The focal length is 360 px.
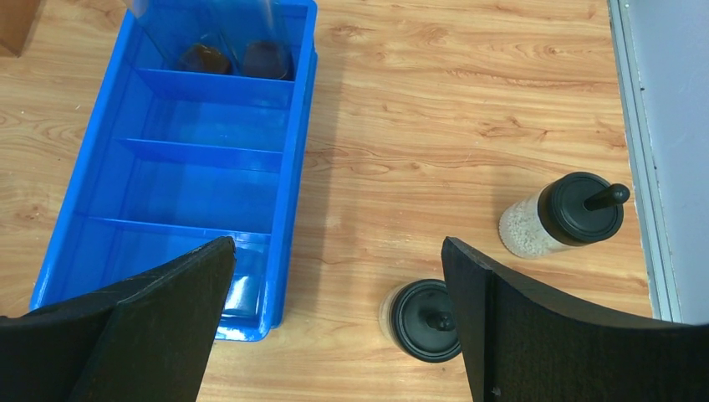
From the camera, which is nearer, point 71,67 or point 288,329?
point 288,329

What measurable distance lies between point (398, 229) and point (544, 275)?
6.59 inches

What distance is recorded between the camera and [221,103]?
0.434 metres

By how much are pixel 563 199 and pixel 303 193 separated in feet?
0.848

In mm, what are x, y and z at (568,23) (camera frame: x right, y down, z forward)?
(298, -239, 487)

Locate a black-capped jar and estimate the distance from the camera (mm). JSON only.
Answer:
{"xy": [427, 321], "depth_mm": 268}

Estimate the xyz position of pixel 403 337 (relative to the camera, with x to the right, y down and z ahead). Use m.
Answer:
(0.039, 0.104, 0.269)

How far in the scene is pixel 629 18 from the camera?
1.758 feet

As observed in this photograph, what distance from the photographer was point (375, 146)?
0.430m

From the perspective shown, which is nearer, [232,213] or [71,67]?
[232,213]

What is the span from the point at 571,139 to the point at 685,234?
0.181m

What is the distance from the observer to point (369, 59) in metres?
0.464

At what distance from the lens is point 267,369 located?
0.358 meters

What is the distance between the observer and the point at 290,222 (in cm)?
35.8

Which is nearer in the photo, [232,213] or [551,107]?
[232,213]

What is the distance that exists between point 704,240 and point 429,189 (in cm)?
32.4

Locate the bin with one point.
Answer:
[150, 235]

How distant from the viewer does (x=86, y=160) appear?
0.326 meters

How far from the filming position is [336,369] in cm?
36.0
